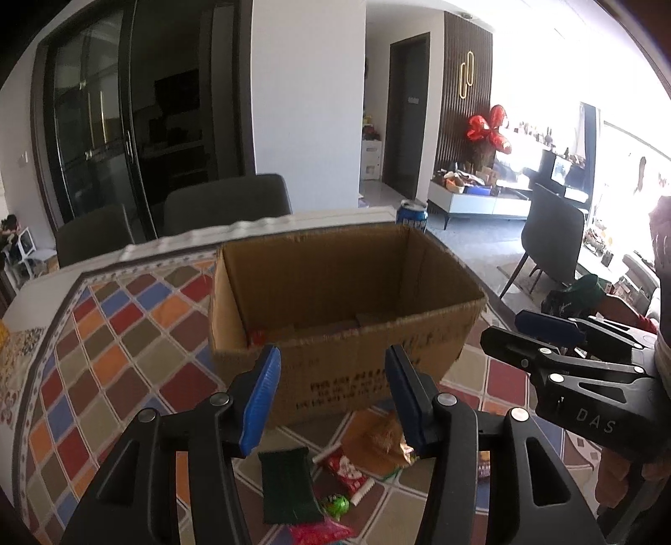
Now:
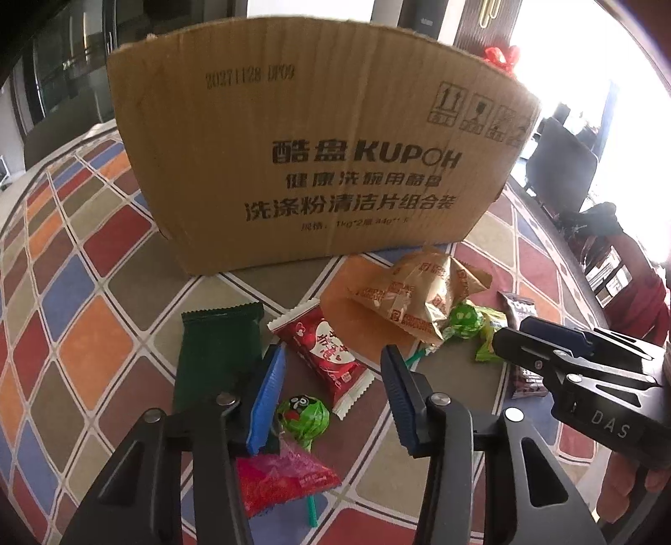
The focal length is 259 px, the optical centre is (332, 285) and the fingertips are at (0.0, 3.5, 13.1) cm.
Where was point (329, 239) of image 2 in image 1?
[344, 405]
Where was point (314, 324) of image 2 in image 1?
[338, 458]
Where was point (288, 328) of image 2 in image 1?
[324, 461]
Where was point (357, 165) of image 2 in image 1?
[356, 382]
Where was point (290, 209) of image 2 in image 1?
[321, 402]
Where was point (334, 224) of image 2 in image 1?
[346, 401]
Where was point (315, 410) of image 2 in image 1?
[341, 501]
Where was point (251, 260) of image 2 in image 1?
[297, 419]
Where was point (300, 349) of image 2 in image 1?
[331, 471]
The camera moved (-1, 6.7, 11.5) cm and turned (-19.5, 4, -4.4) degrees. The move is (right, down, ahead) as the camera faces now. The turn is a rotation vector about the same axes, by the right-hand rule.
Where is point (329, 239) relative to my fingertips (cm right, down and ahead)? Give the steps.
Same point in image 1: (344, 405)
Lens distortion: too large to triangulate
Estimated depth ≈ 16.3 cm
Right of the camera = (x - centre x) * depth / focal length = (329 - 332) * 16.3 / 259 = -0.2 cm
Down from the camera = (y - centre y) * depth / focal length = (239 - 285) * 16.3 / 259 = -2.9 cm
Offset = (right, down, depth) - fingertips = (-0.2, -2.9, 16.3) - (0.0, 3.5, 13.1) = (-0.2, -6.4, 3.2) cm
Between the fingers? no
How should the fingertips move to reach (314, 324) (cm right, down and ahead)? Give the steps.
Same point in image 1: (338, 458)
Lens distortion: too large to triangulate
Estimated depth ≈ 13.7 cm
Right of the camera = (x - centre x) * depth / focal length = (314 - 332) * 13.7 / 259 = -1.0 cm
Down from the camera = (y - centre y) * depth / focal length = (324 - 285) * 13.7 / 259 = 2.1 cm
Offset = (right, down, depth) - fingertips = (-1.0, 2.1, 13.7) - (0.0, 3.5, 13.1) = (-1.0, -1.4, 0.6) cm
Between the fingers? maybe
